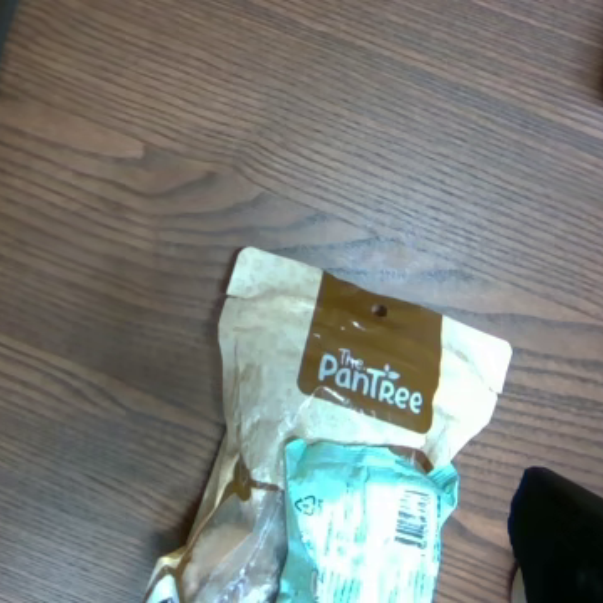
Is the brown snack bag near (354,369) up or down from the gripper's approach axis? Shift down.
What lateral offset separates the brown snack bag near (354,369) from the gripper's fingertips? Probably 5.7 cm right.
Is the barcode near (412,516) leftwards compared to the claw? No.
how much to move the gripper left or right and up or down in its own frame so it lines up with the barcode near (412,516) It's 7.8 cm right and 11.6 cm down in the gripper's frame.
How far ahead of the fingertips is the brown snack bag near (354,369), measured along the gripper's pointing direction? Close to 14.7 cm.
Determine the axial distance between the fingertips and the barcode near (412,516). About 10.1 cm, forward only.
